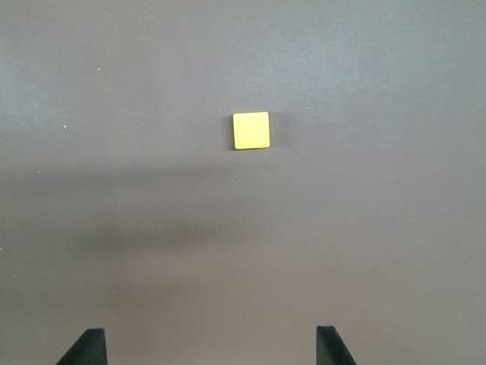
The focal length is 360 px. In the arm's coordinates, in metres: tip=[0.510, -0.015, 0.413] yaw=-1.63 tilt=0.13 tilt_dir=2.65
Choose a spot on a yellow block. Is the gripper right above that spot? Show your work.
Yellow block: at (249, 127)
Spot straight below the gripper: (239, 180)
Gap right in the image ≈ 0.017 m
Gap up in the image ≈ 0.084 m
Image right, in the arm's axes = (cos(yaw), sin(yaw)) = (cos(-1.63), sin(-1.63)) = (-0.059, -0.998)
Image up, in the arm's axes = (-sin(yaw), cos(yaw)) = (0.998, -0.059)
Move = gap right * image right + gap up * image up = 0.017 * (-0.059, -0.998) + 0.084 * (0.998, -0.059) = (0.083, -0.022) m
Target = tip + move = (0.510, -0.015) + (0.083, -0.022) = (0.593, -0.037) m
Length of the move = sqrt(0.083^2 + (-0.022)^2) = 0.086 m
Lined up (within 0.02 m)? 0.086 >= 0.02, so no
